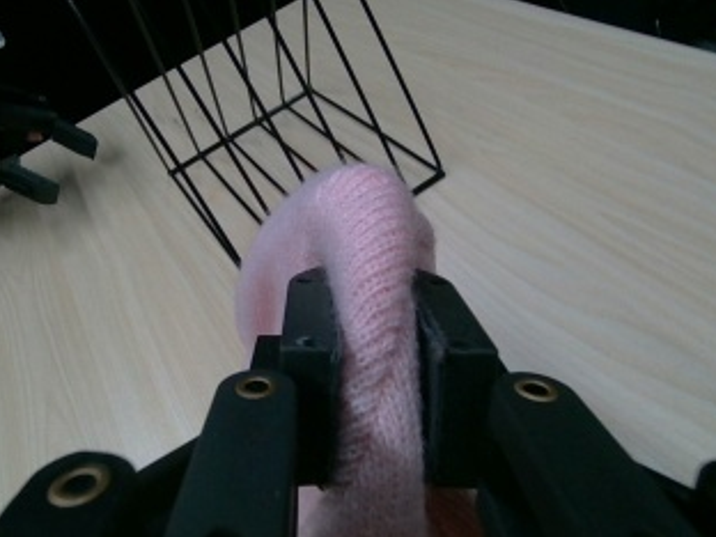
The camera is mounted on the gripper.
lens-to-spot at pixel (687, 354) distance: 26 cm.
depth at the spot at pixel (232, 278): 35 cm.
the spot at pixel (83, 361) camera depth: 33 cm.
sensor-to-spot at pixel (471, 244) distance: 33 cm.
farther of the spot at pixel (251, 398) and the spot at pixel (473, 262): The spot at pixel (473, 262).
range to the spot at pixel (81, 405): 31 cm.
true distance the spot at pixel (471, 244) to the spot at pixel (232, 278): 16 cm.
